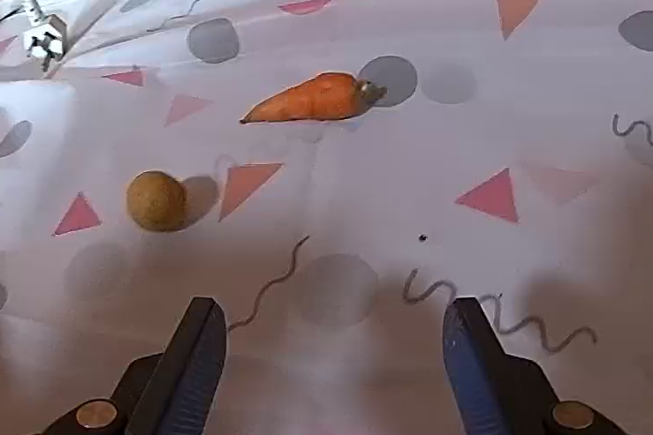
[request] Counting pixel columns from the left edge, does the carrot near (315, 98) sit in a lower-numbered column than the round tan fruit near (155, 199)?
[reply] No.
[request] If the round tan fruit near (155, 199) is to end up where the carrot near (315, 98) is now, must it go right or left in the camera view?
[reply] Right.
